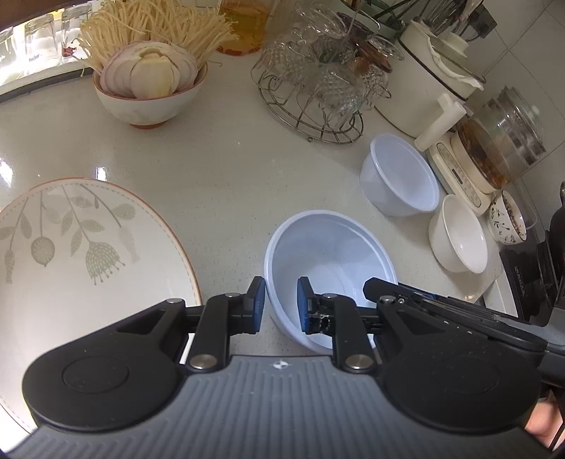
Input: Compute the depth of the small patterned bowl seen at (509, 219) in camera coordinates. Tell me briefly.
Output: Roughly 37.1 centimetres.
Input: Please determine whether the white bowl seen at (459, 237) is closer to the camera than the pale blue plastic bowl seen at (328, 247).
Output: No
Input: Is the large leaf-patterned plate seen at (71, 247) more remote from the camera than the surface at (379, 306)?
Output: Yes
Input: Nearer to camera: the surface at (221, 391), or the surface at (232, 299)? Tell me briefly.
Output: The surface at (221, 391) is closest.
